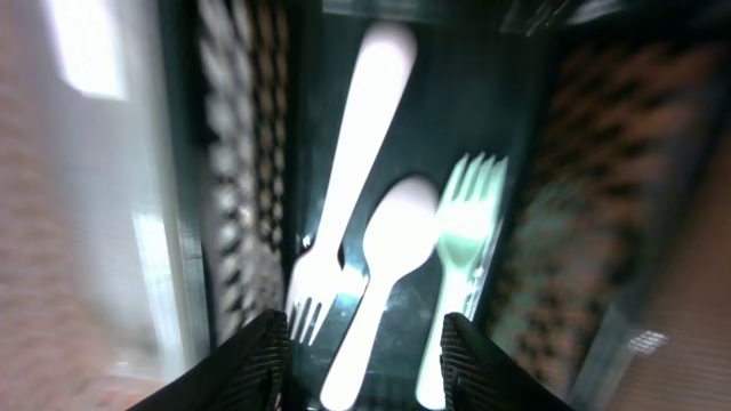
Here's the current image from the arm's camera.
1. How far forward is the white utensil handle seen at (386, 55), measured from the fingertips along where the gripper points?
approx. 0.090 meters
